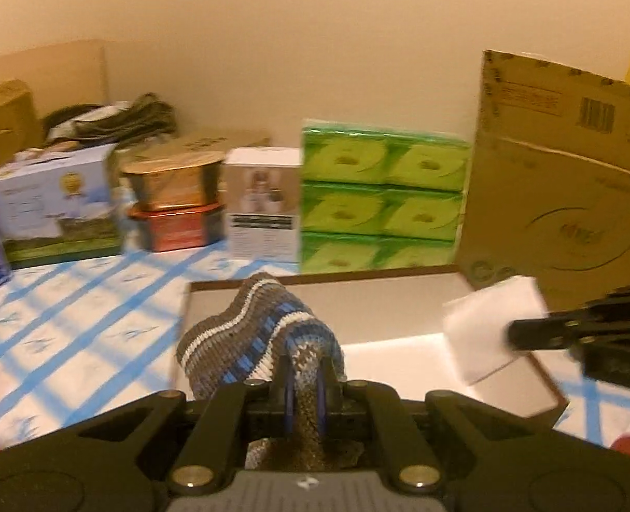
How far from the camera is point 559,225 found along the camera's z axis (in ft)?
1.685

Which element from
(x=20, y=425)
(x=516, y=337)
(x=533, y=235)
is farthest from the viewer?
(x=533, y=235)

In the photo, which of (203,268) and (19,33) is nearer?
(203,268)

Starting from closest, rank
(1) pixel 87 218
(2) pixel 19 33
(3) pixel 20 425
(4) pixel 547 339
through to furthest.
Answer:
1. (4) pixel 547 339
2. (3) pixel 20 425
3. (1) pixel 87 218
4. (2) pixel 19 33

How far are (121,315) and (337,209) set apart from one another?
38.3cm

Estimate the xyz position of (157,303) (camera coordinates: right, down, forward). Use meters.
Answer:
(-0.250, 0.074, 0.577)

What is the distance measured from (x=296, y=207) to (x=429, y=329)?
0.295 metres

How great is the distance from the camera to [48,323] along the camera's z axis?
0.511m

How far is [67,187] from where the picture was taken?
61.6 centimetres

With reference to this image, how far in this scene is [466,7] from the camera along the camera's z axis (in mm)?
844

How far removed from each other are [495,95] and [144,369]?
2.010ft

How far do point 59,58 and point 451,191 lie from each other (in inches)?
63.56

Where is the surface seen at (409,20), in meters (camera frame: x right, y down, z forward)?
(0.270, -0.672, 0.933)

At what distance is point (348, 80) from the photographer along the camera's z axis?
109.8 centimetres

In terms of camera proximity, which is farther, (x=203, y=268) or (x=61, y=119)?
(x=61, y=119)

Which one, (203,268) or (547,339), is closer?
(547,339)

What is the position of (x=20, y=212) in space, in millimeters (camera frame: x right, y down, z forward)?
(-580, -93, 599)

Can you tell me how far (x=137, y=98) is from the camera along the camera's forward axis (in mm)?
1346

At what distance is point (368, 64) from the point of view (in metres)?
1.048

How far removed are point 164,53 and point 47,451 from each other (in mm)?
1594

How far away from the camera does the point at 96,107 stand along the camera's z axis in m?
1.384

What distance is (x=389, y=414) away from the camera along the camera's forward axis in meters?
0.085

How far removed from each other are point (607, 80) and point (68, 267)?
98.5cm
